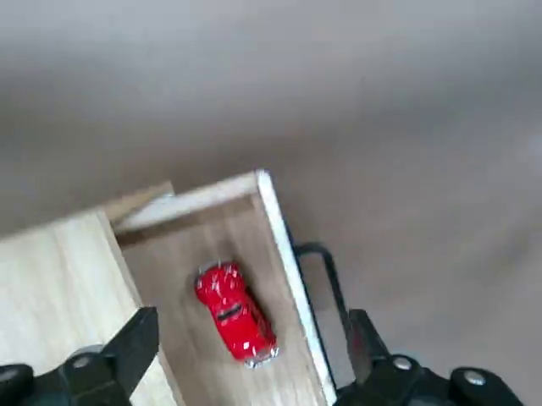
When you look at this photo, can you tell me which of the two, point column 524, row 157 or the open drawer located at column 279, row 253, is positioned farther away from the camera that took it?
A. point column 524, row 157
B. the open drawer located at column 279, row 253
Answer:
A
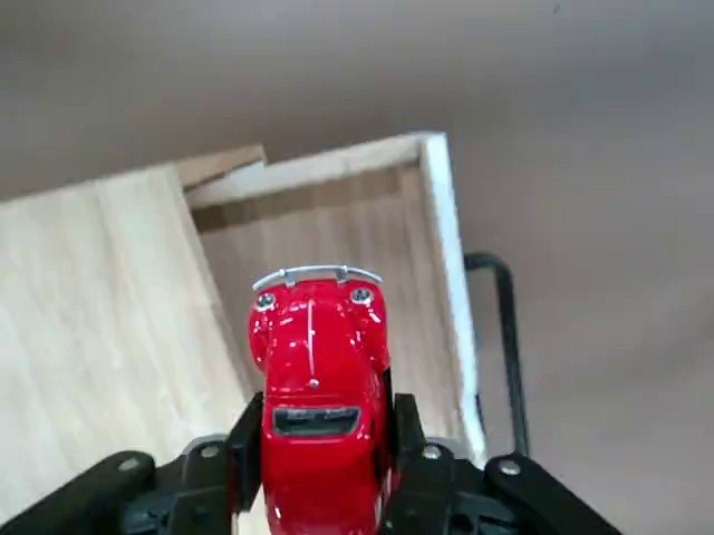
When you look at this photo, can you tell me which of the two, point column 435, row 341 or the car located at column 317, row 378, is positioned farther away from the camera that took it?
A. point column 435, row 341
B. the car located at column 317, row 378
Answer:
A
